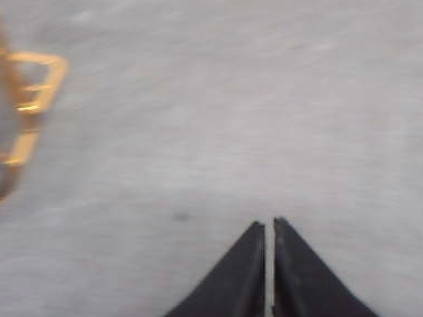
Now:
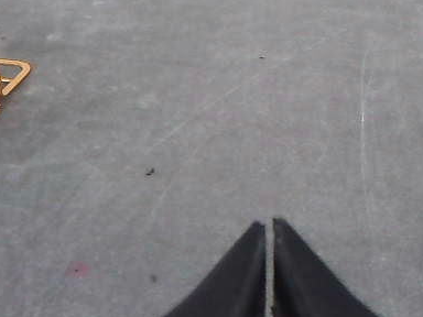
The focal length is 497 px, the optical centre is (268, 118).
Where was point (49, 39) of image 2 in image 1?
[77, 20]
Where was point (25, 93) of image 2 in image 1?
[62, 104]
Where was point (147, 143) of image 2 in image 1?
[178, 177]
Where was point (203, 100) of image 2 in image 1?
[235, 115]
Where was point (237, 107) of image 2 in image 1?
[269, 125]
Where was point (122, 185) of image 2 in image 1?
[155, 234]
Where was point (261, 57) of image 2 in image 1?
[299, 46]
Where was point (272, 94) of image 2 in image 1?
[307, 104]
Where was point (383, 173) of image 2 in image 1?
[411, 223]
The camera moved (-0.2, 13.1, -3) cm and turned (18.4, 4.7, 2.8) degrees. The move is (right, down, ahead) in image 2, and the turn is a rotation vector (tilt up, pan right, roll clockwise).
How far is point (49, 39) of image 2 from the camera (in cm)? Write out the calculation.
Match in image 1: (77, 20)
Lens distortion: small
Corrected for the turn = (77, 20) rotated by (-18.4, -4.7, -2.8) degrees = (29, 191)
Parallax in y = 191 - 39 = 152 px
Pixels from centre = 191 - 118 = 73 px
Depth = (focal length * move down - pixels from centre * move ahead) / parallax = (497 * 13.1 - 73 * (-3)) / 152 = (6510.7 - (-219)) / 152 = 6729.7 / 152 = 44.3 cm
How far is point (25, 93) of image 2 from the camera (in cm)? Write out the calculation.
Match in image 1: (62, 104)
Lens distortion: small
Corrected for the turn = (62, 104) rotated by (-18.4, -4.7, -2.8) degrees = (4, 283)
Parallax in y = 283 - 93 = 190 px
Pixels from centre = 283 - 118 = 165 px
Depth = (focal length * move down - pixels from centre * move ahead) / parallax = (497 * 13.1 - 165 * (-3)) / 190 = (6510.7 - (-495)) / 190 = 7005.7 / 190 = 36.9 cm
